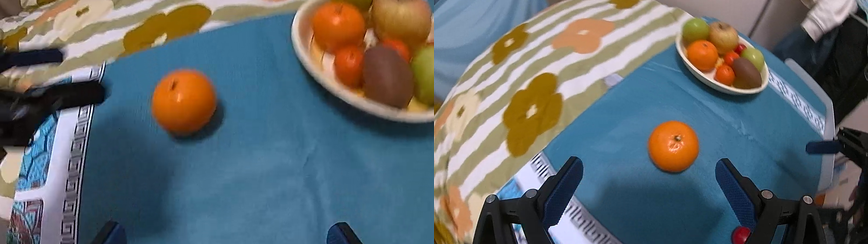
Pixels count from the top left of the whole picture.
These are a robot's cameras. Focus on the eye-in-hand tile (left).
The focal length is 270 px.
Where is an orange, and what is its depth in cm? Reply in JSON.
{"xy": [183, 101], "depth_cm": 22.2}
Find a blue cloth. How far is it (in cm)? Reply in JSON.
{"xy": [311, 187], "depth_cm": 21.0}
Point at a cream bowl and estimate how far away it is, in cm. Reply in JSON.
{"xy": [377, 108], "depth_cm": 18.7}
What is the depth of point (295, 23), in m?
0.248
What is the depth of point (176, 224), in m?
0.222
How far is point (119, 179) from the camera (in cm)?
25.5
